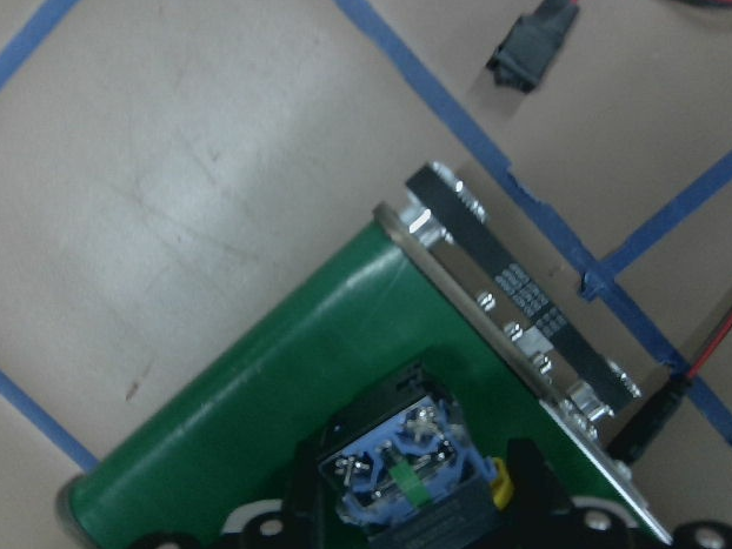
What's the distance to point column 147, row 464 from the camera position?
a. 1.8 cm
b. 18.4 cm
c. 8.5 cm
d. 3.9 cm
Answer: b.
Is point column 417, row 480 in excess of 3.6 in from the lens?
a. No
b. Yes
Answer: b.
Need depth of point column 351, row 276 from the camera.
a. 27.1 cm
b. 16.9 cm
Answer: b.
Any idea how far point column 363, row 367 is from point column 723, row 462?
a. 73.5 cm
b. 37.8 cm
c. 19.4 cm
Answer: c.
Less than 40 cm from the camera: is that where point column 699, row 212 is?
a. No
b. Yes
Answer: b.
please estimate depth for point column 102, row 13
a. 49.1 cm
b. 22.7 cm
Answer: b.
